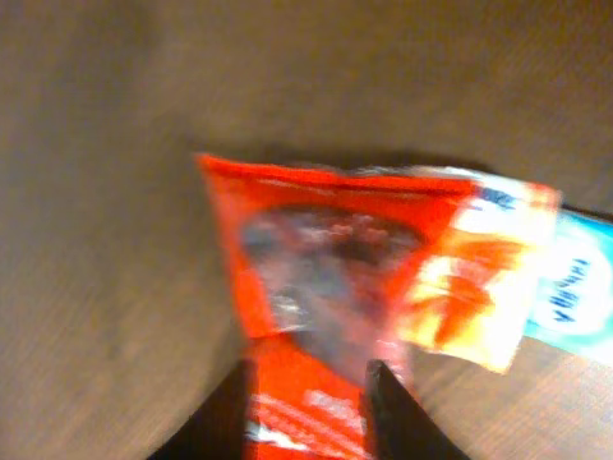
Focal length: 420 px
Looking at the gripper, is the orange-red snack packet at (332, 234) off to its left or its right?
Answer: Right
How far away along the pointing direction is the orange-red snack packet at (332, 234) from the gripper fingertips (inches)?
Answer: 3.9 inches
